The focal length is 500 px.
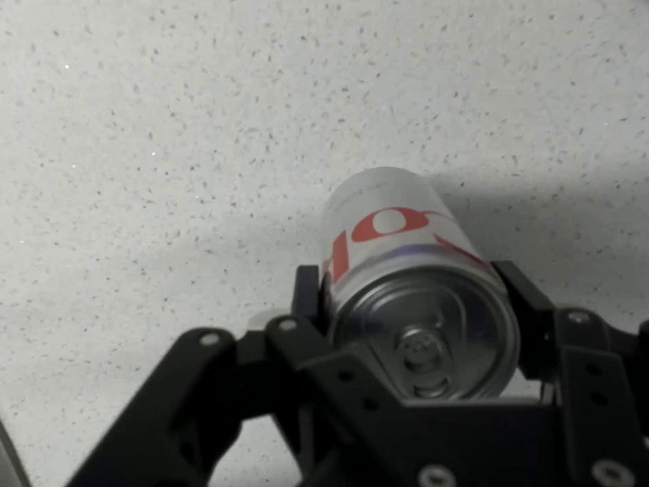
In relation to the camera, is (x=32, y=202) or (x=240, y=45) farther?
(x=32, y=202)

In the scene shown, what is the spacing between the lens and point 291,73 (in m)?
0.248

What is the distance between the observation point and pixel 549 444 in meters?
0.088

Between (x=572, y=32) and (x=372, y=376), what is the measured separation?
0.221 meters

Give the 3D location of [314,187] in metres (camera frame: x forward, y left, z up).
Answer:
(0.270, 0.006, 0.031)

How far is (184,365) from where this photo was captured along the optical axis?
0.106 meters

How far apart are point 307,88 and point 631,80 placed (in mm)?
160

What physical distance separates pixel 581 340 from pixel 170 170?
0.709ft

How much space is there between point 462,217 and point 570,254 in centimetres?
6.6

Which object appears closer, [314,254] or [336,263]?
[336,263]

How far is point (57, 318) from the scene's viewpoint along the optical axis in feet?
0.988

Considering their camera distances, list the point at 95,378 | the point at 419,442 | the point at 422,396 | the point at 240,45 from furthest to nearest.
1. the point at 95,378
2. the point at 240,45
3. the point at 422,396
4. the point at 419,442

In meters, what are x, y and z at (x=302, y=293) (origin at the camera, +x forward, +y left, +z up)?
(0.143, 0.006, -0.015)

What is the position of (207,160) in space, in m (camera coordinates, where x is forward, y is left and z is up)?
(0.265, 0.063, 0.045)

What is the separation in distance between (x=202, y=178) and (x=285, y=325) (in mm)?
165

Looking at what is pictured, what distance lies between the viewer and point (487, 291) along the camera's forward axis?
0.460 ft

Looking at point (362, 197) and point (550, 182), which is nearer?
point (362, 197)

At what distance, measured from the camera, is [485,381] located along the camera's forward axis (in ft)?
0.483

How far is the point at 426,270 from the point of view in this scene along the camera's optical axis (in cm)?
13.8

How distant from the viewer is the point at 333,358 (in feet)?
0.339

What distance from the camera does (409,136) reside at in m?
0.260

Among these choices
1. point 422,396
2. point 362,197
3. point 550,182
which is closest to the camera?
point 422,396

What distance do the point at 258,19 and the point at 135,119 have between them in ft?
0.267
